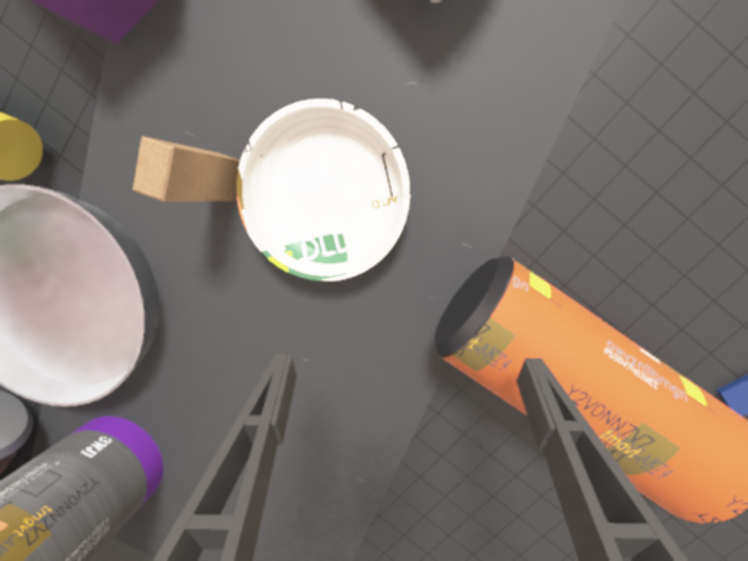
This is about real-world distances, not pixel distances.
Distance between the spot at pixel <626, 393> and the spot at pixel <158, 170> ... 19 cm
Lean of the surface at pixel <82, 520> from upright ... 0°
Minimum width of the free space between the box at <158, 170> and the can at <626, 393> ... 12 cm
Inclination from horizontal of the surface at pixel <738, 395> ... 1°
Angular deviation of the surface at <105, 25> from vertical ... 0°
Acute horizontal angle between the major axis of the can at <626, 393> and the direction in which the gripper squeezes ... 33°
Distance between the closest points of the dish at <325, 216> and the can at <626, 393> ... 4 cm
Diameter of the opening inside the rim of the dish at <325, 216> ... 8 cm
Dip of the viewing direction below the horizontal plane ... 76°
